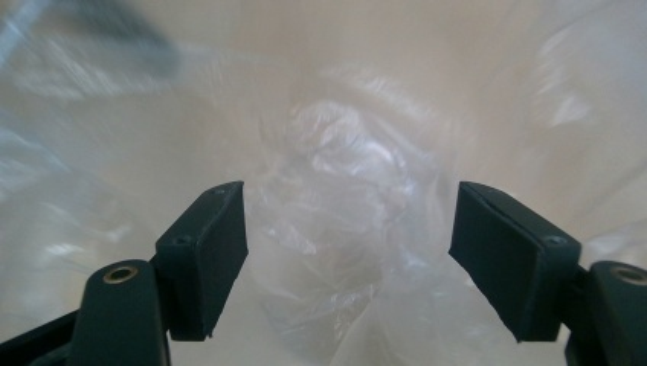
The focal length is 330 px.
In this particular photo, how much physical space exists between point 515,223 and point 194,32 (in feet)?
0.852

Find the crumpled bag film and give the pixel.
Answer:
(344, 166)

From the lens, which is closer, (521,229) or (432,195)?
(521,229)

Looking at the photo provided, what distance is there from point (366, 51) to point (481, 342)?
19.8 cm

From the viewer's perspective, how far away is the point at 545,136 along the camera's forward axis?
20.7 cm

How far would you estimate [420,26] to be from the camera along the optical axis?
23.4 cm

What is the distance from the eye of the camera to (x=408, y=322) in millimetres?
191

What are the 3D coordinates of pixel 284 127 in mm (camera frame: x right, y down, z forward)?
(-26, -38, 227)

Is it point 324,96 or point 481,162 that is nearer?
point 481,162

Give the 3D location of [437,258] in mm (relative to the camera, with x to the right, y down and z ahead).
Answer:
(68, 45, 197)

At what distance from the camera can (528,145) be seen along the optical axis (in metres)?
0.207

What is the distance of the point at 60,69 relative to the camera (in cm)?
26.0

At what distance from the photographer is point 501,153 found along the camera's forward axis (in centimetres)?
20.7

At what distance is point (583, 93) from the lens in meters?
0.211

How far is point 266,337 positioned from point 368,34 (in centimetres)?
21.3

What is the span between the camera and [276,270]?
0.205 meters

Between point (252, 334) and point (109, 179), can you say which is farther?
point (109, 179)

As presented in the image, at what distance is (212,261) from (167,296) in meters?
0.012
